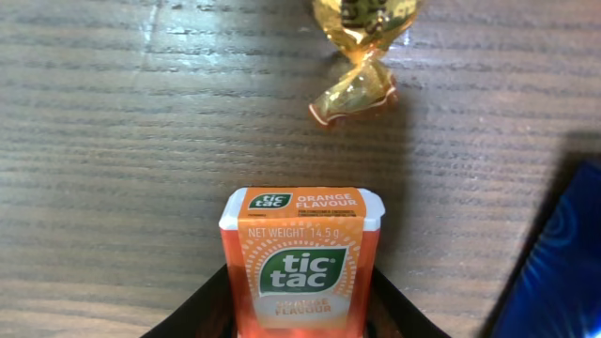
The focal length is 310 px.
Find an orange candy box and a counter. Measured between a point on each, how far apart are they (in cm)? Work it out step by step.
Orange candy box: pixel (300, 246), depth ≈ 7.5 cm
Counter: pixel (112, 141), depth ≈ 7.8 cm
Gap in the image plane ≈ 5.5 cm
Depth gap = 7.8 - 7.5 = 0.3 cm
Total distance = √(gap in the image plane² + depth gap²) = √(5.5² + 0.3²) = 5.5 cm
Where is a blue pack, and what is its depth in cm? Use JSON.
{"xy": [554, 268], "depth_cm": 8.6}
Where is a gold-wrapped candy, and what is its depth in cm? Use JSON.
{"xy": [362, 56], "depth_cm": 7.0}
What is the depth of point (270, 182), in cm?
8.5
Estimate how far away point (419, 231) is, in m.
0.091
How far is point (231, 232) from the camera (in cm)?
7.3
